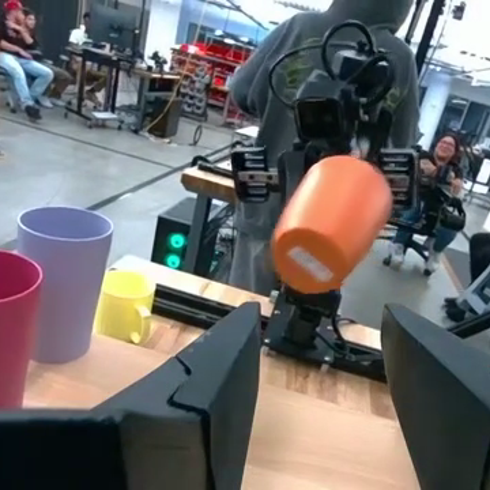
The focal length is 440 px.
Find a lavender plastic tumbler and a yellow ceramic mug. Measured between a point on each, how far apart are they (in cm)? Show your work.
Lavender plastic tumbler: at (55, 244), depth ≈ 35.5 cm
Yellow ceramic mug: at (124, 321), depth ≈ 65.0 cm
Difference across the image ≈ 12.4 cm
Depth difference = 65.0 − 35.5 = 29.5 cm
Distance = √(difference across the image² + depth difference²) = √(12.4² + 29.5²) = 32.0 cm
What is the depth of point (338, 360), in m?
0.770
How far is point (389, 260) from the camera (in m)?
3.828
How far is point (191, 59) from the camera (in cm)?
511.9
